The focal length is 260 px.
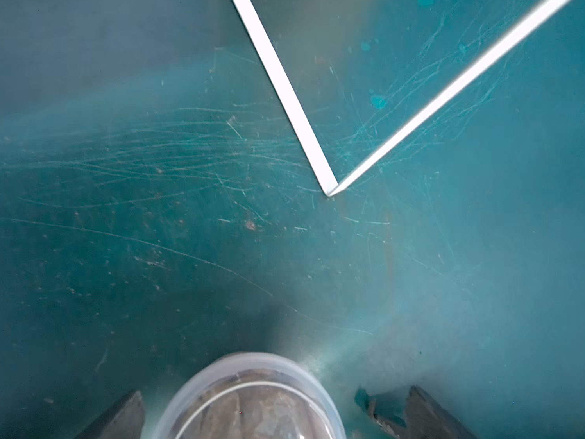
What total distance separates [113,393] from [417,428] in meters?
0.148

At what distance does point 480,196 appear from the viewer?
0.227 m

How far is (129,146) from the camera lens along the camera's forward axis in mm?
160

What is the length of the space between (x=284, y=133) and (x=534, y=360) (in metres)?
0.248

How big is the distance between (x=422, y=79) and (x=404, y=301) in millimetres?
172

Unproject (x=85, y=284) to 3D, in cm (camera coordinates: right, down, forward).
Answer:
(-11.7, 3.4, 13.7)

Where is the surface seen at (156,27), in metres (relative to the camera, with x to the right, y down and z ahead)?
(-0.093, -0.120, 0.181)

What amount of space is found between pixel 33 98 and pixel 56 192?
0.056 m

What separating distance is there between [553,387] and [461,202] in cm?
15.0

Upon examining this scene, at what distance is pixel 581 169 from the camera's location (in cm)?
26.5

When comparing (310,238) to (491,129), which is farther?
(491,129)

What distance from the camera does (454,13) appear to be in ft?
0.856

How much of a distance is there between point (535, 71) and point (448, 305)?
0.764 feet

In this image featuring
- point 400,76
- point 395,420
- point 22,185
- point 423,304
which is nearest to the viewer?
point 22,185

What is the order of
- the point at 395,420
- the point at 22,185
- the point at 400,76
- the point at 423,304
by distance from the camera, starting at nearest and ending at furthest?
the point at 22,185, the point at 395,420, the point at 423,304, the point at 400,76

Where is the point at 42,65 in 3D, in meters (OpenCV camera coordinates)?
(-0.152, -0.087, 0.156)

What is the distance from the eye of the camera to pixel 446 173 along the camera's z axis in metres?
0.222

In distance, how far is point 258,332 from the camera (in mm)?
157

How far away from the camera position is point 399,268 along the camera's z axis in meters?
0.193

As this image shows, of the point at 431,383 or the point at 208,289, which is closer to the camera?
the point at 208,289

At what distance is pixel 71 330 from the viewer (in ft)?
0.429

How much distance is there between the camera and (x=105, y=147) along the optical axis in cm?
15.6

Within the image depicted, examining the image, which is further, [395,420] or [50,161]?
[395,420]
